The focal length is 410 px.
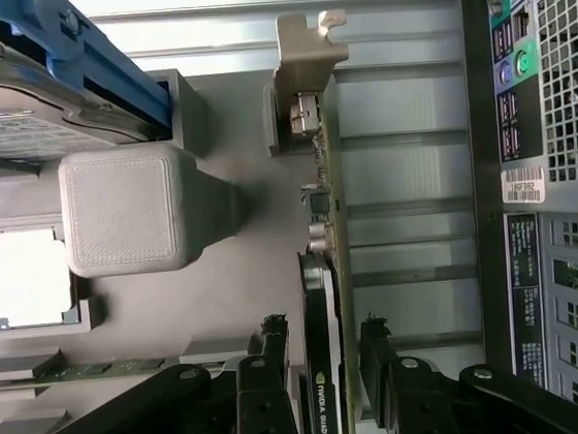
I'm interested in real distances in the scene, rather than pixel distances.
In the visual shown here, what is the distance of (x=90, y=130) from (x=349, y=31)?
6.04 inches

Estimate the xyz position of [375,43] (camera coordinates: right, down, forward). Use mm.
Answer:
(50, -100, 232)

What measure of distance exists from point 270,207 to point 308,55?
130 mm

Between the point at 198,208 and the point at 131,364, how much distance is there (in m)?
0.15

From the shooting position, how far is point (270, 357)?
113 mm

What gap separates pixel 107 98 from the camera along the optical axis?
0.13m

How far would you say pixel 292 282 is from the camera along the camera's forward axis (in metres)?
0.23

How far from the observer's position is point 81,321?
22.0 cm

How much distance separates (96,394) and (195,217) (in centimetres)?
18.3

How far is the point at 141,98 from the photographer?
159 millimetres

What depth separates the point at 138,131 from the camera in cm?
17.6

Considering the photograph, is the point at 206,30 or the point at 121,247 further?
the point at 206,30

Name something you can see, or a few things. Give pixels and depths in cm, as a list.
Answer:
- gpu [323, 309]: 15.6 cm

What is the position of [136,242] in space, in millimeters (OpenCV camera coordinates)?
(-33, 6, 91)

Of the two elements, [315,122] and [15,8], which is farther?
[315,122]

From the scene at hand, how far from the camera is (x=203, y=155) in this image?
22.8 centimetres

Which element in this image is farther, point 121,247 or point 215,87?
point 215,87

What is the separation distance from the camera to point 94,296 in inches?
9.04
